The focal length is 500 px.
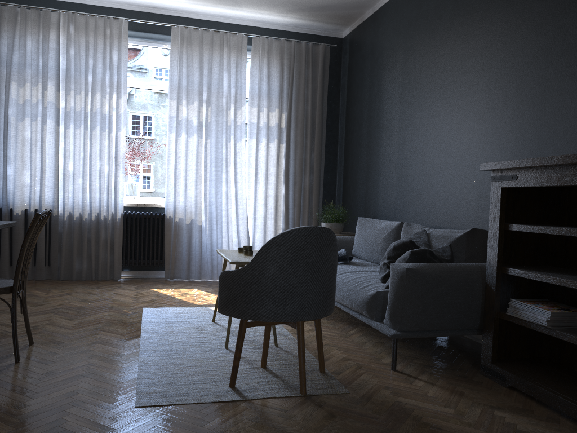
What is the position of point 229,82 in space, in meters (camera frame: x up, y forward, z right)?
(1.59, 5.57, -0.66)

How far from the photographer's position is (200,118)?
5.51 m

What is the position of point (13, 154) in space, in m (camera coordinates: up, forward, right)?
(0.72, 5.11, -2.81)

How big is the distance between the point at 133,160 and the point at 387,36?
2.99m

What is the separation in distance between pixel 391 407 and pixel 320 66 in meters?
4.46

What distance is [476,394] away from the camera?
8.10 feet

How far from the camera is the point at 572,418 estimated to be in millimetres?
2230

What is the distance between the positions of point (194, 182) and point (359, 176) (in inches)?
72.6

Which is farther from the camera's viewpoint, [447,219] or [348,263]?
[348,263]

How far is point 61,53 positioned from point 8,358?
3571mm

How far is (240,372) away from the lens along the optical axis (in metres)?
2.65

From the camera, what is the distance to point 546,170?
2352 mm

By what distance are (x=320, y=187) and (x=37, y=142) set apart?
10.2 feet

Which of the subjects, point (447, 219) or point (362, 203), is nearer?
point (447, 219)

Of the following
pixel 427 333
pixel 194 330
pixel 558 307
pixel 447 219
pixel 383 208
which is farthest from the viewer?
pixel 383 208

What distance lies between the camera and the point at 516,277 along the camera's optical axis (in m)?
2.77

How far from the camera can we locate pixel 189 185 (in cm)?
552

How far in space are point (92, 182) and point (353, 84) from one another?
10.1 ft

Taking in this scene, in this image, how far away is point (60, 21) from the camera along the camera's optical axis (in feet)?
16.9

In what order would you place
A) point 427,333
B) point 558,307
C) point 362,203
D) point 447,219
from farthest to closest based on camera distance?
point 362,203, point 447,219, point 427,333, point 558,307

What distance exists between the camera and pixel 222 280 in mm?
2425

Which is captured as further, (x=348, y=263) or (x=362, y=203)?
(x=362, y=203)

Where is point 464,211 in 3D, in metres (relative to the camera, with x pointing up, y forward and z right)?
(0.09, 3.66, 1.29)
